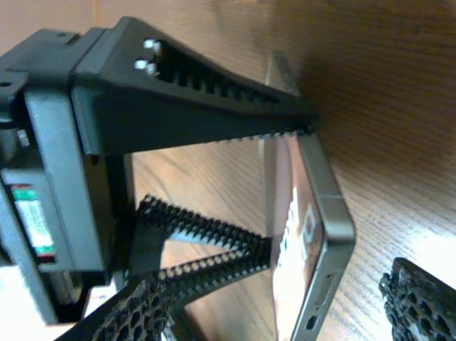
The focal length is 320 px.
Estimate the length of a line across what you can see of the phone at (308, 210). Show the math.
True span ≈ 6.3 cm
Edge pixels: (302, 135), (319, 328)
Span in the image = √((319 − 302)² + (328 − 135)²) = 194 px
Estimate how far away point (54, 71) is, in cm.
7.6
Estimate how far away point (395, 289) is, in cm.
8.7
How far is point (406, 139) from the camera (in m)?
0.160
